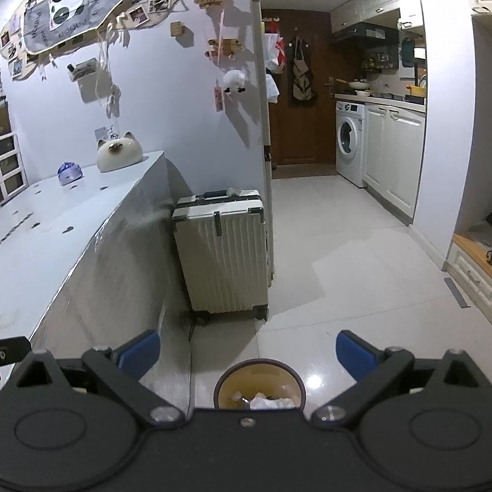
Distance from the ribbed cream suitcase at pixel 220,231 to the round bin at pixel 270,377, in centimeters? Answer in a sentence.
The distance of the round bin at pixel 270,377 from the ribbed cream suitcase at pixel 220,231 is about 54.0 cm.
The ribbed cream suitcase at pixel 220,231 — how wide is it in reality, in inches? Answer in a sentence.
From the image, the width of the ribbed cream suitcase at pixel 220,231 is estimated at 13.4 in.
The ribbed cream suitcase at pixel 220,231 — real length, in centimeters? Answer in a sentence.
Physically, the ribbed cream suitcase at pixel 220,231 is about 52.7 cm in length.
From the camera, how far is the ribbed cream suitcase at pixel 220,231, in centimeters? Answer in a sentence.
The range from the camera to the ribbed cream suitcase at pixel 220,231 is 102.9 cm.
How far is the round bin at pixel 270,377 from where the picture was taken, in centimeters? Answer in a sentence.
From the viewpoint of this photo, the round bin at pixel 270,377 is 82.0 cm away.
